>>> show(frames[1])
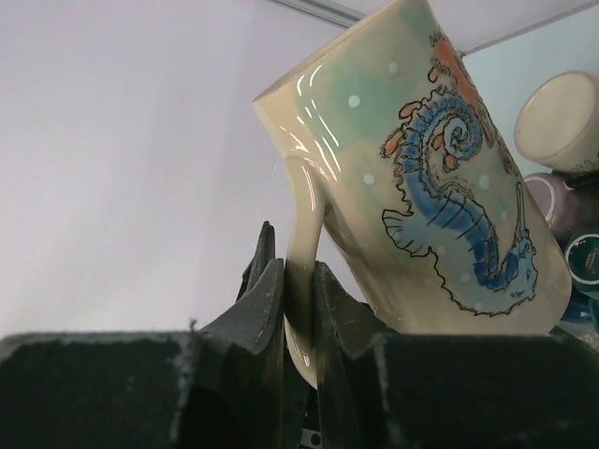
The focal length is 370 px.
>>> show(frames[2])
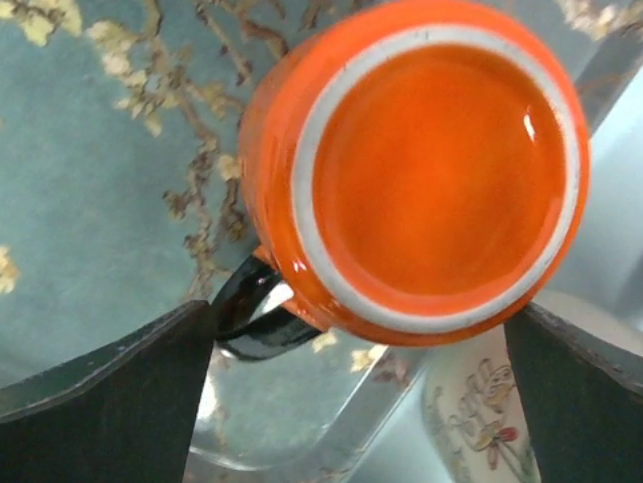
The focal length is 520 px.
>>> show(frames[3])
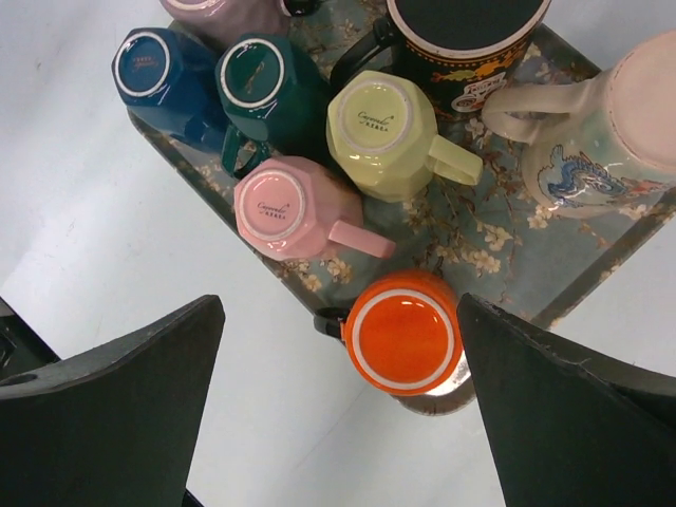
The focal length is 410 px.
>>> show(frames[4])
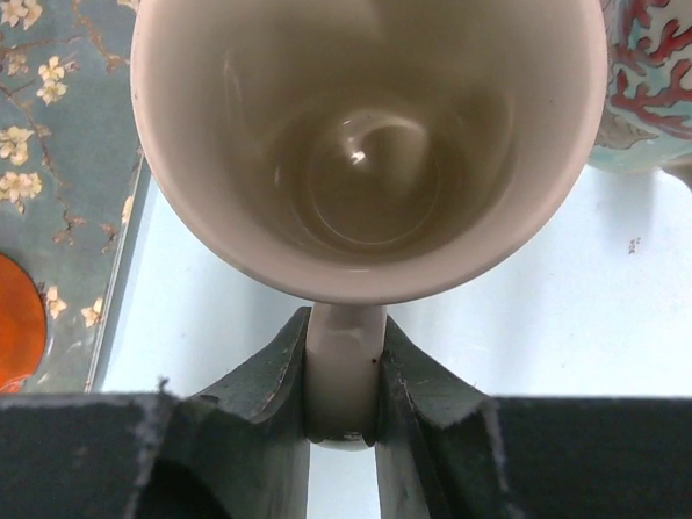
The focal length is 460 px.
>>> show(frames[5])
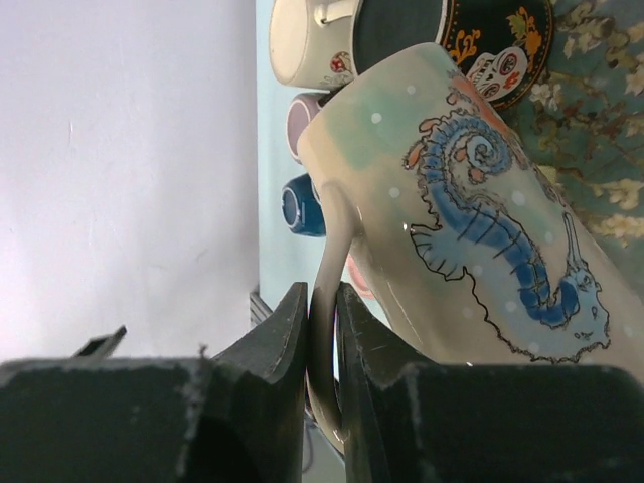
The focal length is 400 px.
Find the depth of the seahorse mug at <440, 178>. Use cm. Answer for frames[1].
13.3 cm
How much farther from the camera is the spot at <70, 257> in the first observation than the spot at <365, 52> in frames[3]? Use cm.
43.0 cm
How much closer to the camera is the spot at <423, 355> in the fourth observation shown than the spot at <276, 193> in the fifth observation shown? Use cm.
66.7 cm
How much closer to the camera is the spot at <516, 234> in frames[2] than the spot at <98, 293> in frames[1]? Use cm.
62.2 cm
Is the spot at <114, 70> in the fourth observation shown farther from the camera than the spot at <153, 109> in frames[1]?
no
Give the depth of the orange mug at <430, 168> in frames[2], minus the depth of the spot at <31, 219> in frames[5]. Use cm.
-58.9 cm
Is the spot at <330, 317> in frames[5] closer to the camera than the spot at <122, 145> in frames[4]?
yes
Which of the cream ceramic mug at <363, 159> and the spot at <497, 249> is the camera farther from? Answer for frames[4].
the cream ceramic mug at <363, 159>
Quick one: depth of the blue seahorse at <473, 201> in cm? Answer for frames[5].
14.0 cm
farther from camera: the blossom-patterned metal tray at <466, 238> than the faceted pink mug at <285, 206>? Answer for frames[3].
yes
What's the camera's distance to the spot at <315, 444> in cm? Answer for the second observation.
22.4 cm
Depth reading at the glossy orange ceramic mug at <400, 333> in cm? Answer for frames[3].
28.8 cm
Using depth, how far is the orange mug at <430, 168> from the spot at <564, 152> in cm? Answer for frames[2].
3.3 cm
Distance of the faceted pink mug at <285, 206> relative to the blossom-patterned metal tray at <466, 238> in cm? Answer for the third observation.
16.6 cm
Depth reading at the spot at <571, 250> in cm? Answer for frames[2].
22.5 cm
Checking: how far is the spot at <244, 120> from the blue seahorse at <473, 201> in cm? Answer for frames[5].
78.3 cm
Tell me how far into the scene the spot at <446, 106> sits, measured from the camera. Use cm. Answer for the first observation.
13.3 cm
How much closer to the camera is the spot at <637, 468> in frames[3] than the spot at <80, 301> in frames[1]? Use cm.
67.6 cm
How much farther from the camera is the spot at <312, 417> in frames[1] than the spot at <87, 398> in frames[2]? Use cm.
14.6 cm
